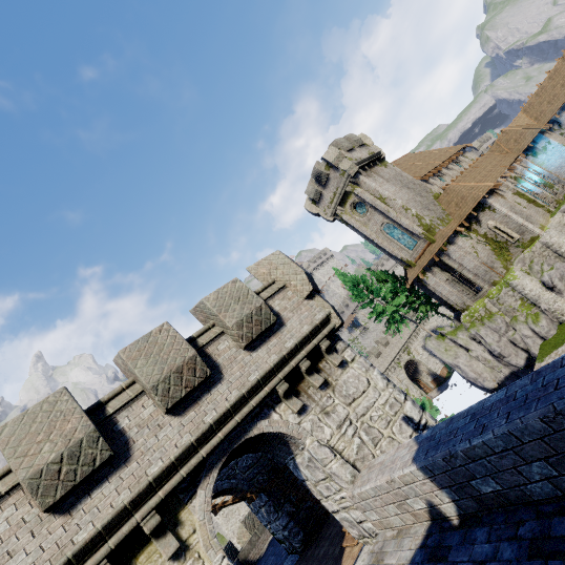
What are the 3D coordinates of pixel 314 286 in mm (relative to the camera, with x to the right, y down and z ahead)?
(1087, 121, 11358)

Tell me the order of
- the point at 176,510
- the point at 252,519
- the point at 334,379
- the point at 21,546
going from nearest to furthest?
1. the point at 21,546
2. the point at 176,510
3. the point at 334,379
4. the point at 252,519

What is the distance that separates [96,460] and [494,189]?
119 feet

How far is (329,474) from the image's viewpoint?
847cm

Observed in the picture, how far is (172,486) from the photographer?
7035mm

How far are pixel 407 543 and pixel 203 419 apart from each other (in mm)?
4813

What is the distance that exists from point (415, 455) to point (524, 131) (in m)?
44.8

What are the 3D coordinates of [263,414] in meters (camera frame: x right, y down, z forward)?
(-0.50, 3.44, 8.81)

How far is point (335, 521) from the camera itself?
12986 millimetres

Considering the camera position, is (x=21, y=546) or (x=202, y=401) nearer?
(x=21, y=546)

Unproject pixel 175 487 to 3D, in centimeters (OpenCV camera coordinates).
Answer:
(-223, 429, 709)

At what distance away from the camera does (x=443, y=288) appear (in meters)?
32.7

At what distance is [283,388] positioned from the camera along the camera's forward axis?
9.03 m

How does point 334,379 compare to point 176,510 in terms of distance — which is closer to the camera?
point 176,510

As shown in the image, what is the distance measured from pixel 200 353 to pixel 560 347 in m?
27.3

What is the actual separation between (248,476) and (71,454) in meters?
10.2

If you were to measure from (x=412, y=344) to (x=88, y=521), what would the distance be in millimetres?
60108

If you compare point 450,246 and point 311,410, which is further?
point 450,246

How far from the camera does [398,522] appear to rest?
22.9ft

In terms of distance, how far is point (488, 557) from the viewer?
4.47m

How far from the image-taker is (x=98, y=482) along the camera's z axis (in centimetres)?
673

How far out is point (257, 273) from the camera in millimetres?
11469

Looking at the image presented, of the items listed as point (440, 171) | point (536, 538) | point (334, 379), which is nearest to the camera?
point (536, 538)
